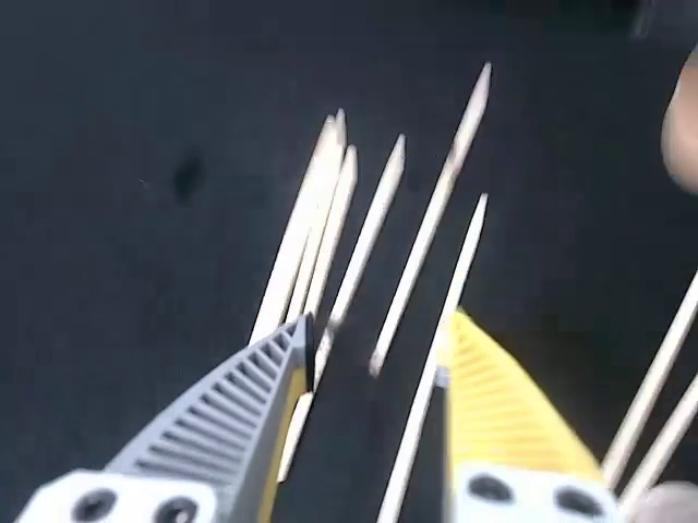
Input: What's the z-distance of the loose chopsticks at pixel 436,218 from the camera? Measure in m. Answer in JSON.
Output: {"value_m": 0.27}
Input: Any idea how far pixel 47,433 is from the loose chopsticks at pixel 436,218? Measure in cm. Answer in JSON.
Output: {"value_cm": 23}
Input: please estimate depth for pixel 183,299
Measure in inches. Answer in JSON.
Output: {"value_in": 10}
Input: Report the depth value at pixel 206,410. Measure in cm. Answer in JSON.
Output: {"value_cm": 10}
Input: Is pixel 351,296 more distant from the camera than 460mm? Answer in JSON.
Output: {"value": false}
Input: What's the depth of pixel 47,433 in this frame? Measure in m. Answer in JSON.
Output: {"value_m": 0.24}
